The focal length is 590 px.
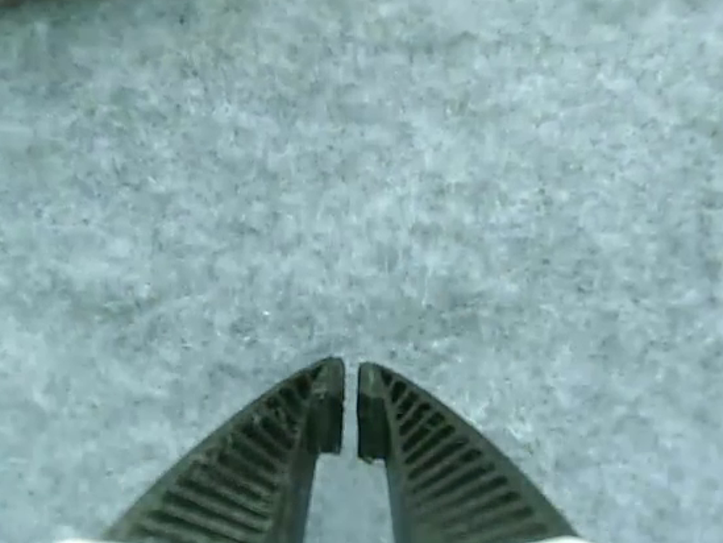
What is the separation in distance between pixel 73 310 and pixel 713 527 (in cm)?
15.6

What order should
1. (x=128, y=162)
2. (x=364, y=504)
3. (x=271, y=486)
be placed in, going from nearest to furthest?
(x=271, y=486), (x=364, y=504), (x=128, y=162)

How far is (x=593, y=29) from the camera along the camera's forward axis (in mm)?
146

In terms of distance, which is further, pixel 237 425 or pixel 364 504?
pixel 364 504

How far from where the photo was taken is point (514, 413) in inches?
5.29

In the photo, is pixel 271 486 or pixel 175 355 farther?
pixel 175 355

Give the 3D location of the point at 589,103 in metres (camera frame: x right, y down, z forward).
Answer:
(0.056, -0.041, 0.143)

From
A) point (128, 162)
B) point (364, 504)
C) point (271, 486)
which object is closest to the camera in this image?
point (271, 486)

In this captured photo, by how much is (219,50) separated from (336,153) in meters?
0.043

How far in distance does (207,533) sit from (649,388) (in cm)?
9.9

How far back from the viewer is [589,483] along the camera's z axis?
13.0 cm

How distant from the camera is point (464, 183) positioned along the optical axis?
0.471 ft

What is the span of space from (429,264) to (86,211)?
8.8 cm

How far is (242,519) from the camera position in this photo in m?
0.084

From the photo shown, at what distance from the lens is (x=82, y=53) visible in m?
0.163

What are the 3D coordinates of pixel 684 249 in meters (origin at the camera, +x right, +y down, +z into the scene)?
(0.075, -0.005, 0.135)

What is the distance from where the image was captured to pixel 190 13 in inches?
6.32

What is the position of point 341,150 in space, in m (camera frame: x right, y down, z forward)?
(-0.005, -0.030, 0.149)

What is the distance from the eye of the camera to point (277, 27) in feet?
0.515

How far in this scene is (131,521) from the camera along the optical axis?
3.27 inches

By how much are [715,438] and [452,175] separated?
0.084m

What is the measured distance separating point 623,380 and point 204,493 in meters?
0.093
